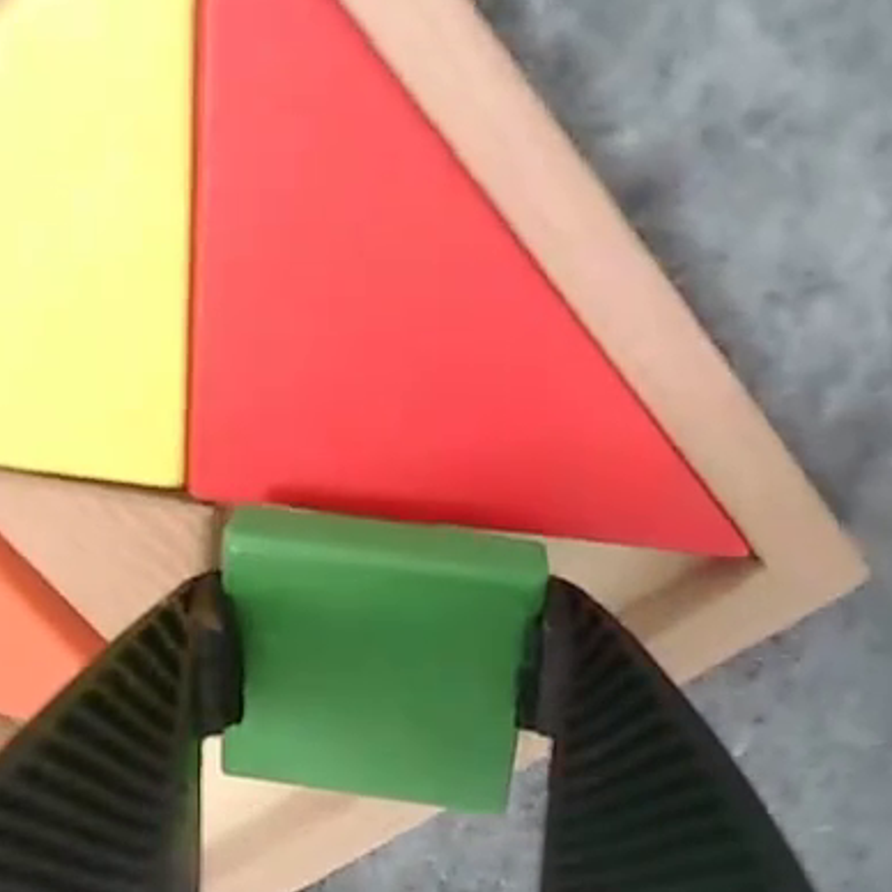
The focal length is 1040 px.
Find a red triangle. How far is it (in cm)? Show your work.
Location: (380, 334)
Edges: (188, 441), (493, 211)
Size in pixels = sqrt((493 - 188)**2 + (441 - 211)**2) = 382 px
Actual size ~ 4.6 cm
Depth = focal length * actual size / size in pixels = 1040 * 4.6 / 382 = 12.5 cm
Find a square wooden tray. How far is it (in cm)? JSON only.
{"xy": [766, 557], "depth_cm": 13.5}
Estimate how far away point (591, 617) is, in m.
0.114
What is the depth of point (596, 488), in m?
0.131
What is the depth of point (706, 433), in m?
0.128
